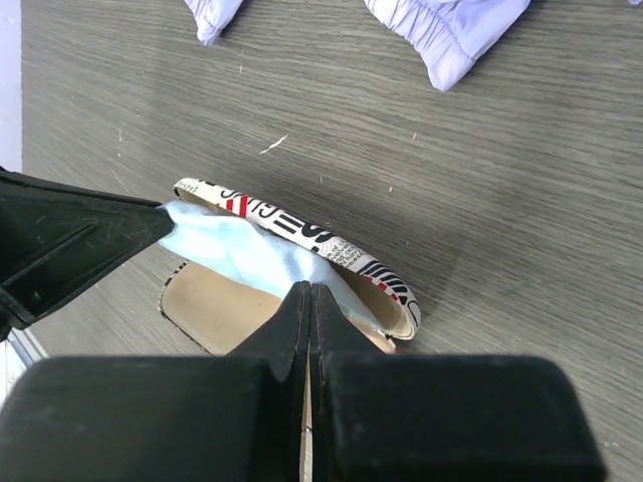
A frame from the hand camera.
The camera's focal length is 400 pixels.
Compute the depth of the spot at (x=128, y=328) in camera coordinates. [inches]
Around 15.1 in
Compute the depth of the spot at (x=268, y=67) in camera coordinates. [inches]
Around 9.2 in
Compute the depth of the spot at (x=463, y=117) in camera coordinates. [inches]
Around 6.7 in
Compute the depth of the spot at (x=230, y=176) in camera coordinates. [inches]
Around 10.4 in
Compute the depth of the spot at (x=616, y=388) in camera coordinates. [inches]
Around 5.9 in
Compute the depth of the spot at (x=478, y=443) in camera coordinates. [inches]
Around 1.2 in
